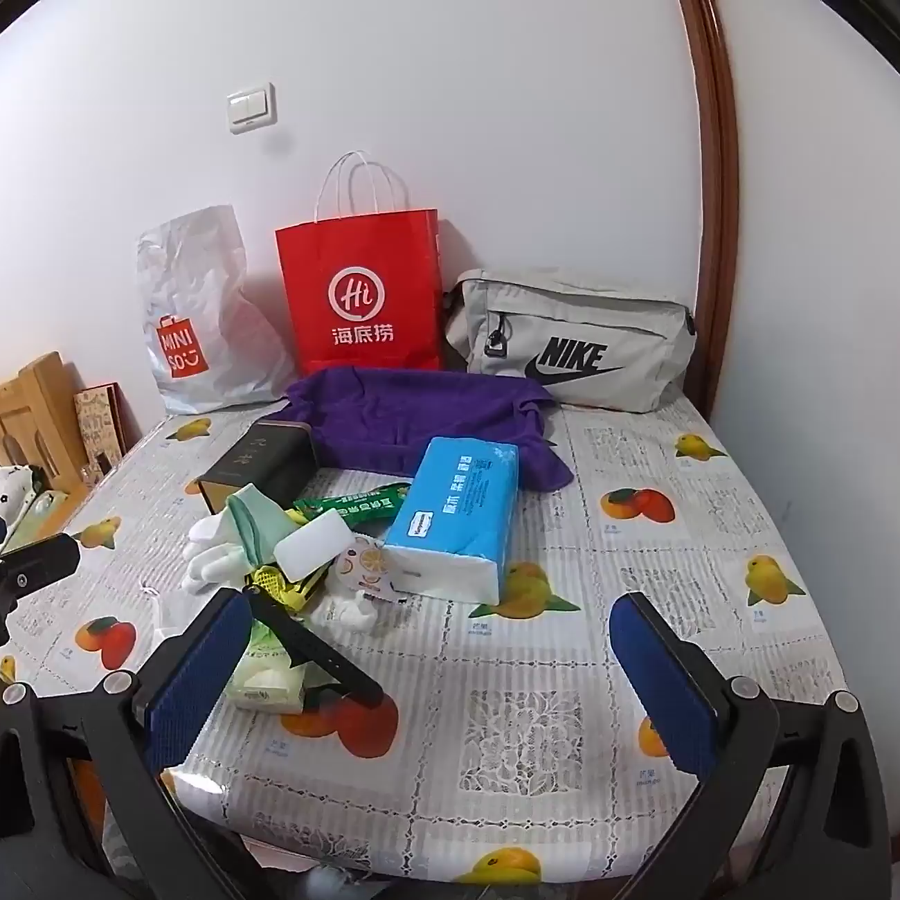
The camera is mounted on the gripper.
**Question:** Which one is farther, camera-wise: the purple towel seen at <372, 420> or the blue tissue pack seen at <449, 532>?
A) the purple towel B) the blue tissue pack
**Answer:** A

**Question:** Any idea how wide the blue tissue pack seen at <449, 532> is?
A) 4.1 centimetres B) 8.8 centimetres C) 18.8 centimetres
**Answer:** B

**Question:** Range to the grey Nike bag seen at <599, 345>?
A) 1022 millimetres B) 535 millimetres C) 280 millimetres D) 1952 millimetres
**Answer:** B

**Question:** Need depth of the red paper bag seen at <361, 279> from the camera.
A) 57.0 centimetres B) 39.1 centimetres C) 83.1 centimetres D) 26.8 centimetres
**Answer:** A

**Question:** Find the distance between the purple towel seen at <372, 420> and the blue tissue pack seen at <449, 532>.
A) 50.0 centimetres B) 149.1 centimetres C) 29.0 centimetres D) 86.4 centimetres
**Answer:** C

